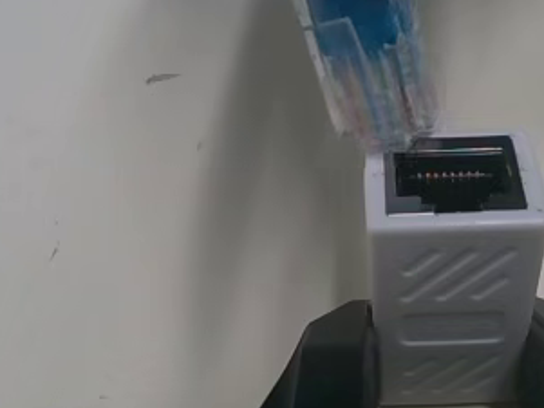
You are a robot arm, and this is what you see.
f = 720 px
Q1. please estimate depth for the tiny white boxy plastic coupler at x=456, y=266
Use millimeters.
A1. I'd say 78 mm.

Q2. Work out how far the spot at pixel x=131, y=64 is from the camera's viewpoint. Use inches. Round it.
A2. That's 6 in.

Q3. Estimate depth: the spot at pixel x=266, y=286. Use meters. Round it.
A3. I'd estimate 0.11 m.

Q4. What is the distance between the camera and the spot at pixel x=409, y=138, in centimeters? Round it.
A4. Its depth is about 8 cm.

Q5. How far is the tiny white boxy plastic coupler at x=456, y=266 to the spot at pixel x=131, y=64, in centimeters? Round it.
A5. ~10 cm

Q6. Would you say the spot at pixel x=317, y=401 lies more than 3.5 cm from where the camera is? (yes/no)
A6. Yes.

